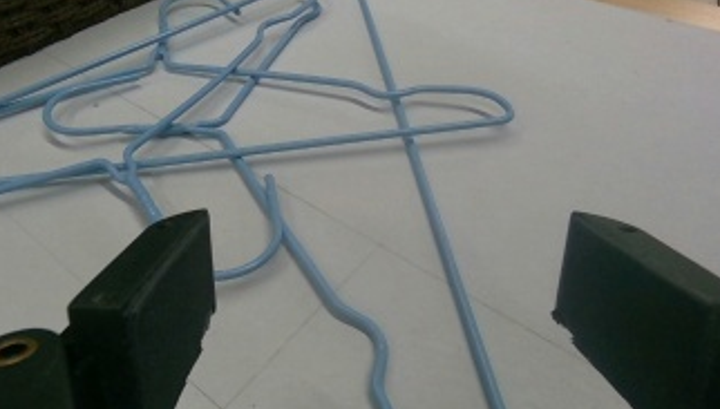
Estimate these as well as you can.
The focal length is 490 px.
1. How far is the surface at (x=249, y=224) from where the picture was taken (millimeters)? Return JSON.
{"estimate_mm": 220}
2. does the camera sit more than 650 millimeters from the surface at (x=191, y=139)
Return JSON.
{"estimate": false}
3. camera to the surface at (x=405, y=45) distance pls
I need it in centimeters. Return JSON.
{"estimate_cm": 33.4}
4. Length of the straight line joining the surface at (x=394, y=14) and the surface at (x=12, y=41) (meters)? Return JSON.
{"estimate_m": 0.261}
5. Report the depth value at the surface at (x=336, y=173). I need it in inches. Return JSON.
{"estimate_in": 9.7}
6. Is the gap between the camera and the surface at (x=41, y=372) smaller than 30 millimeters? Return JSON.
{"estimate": false}
